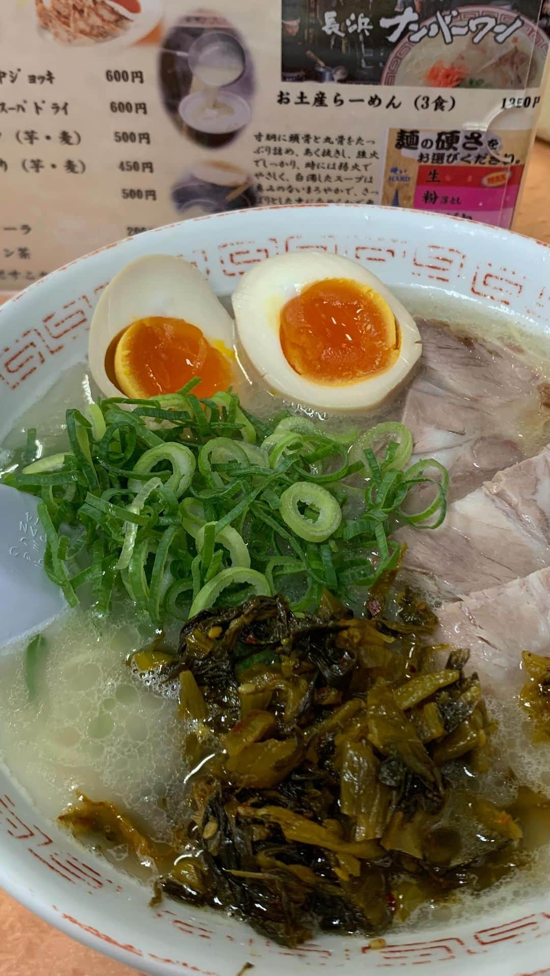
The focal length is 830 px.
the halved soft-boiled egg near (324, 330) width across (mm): 41
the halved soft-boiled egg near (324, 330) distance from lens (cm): 23.0
